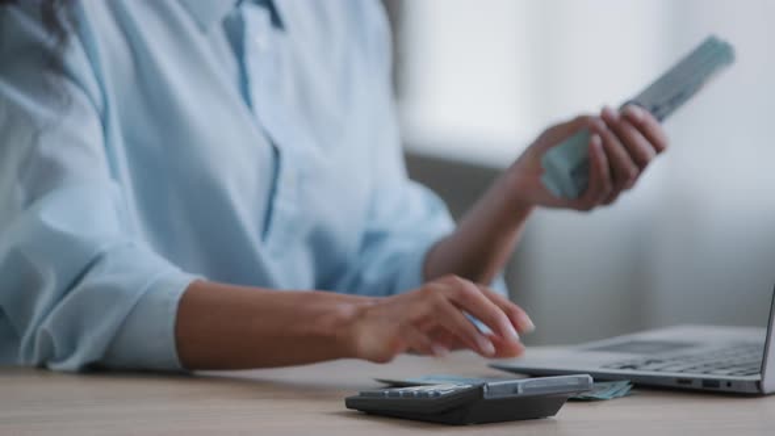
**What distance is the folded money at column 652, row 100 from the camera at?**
1.17 m

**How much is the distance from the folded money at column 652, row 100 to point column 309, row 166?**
0.35 m

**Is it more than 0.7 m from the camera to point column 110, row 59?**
Yes

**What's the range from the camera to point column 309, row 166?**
1.40 m

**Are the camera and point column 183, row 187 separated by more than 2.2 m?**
No

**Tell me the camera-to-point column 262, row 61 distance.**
1.39 m

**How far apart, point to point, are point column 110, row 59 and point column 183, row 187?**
0.12 m

